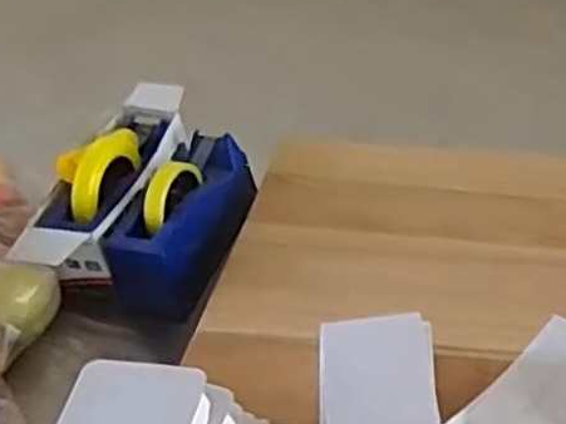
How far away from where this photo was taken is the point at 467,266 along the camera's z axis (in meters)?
0.848

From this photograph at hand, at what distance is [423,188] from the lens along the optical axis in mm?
900

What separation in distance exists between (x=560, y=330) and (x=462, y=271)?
144 millimetres

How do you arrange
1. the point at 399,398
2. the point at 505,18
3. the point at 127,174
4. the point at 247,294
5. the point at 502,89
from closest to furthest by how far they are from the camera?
the point at 399,398, the point at 247,294, the point at 127,174, the point at 502,89, the point at 505,18

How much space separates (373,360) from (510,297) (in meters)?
0.220

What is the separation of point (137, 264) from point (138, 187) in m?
0.092

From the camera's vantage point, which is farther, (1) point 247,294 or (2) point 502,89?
(2) point 502,89

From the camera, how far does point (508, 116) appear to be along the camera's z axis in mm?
1582

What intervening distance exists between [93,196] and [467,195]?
15.52 inches

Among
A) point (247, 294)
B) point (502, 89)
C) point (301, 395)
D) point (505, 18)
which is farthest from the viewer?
point (505, 18)

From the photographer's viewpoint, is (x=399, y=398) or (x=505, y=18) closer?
(x=399, y=398)

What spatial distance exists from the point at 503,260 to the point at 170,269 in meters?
0.341

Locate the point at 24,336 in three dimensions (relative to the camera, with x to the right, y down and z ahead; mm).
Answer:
(-251, 123, 863)

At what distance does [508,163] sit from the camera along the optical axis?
90.3 centimetres

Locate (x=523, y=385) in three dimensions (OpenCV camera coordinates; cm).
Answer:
(20.1, 14.6, 67.1)

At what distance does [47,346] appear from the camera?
888mm

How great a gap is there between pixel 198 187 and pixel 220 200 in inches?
1.12

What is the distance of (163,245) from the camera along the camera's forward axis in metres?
0.839

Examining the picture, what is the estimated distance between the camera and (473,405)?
0.648 meters

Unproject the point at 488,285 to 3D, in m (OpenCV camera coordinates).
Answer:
(0.211, 0.076, 0.829)

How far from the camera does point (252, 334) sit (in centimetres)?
80.0

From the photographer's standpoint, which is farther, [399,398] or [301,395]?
[301,395]

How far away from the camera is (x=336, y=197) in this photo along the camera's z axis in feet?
2.940
